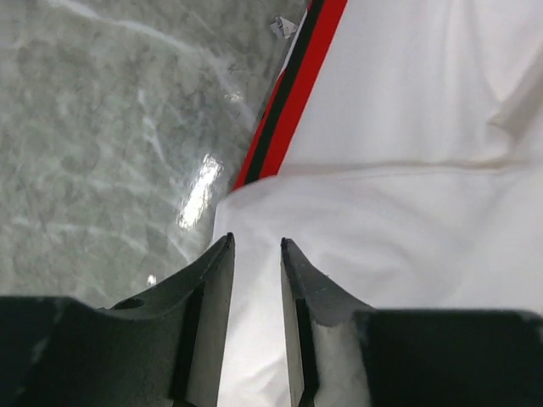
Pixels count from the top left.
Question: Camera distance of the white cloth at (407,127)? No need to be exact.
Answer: 19 centimeters, roughly.

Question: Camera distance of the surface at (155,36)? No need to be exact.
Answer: 17 centimeters, roughly.

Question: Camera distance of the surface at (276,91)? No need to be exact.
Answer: 18 centimeters, roughly.

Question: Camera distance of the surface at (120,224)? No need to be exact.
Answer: 21 centimeters, roughly.

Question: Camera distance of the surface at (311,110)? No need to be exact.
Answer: 19 centimeters, roughly.

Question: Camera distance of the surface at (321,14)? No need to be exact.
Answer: 17 centimeters, roughly.

